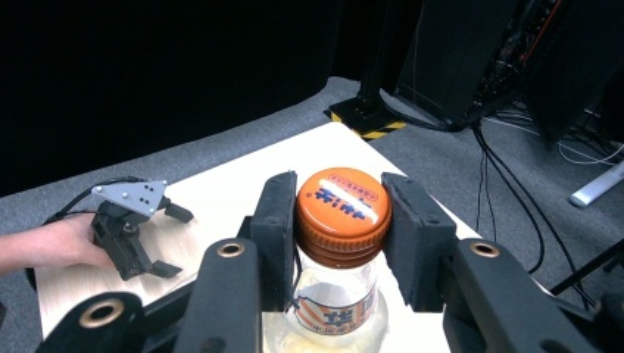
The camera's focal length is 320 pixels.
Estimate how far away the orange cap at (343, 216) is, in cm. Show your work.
Actual size ≈ 3.0 cm
Opposite edges: (343, 168), (343, 266)
Size in pixels = 266 - 168 = 98 px
Depth = focal length · actual size / size in pixels = 320 · 3.0 / 98 = 9.8 cm
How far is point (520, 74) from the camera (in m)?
1.864
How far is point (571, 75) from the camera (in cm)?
149.0
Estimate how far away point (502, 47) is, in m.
1.690
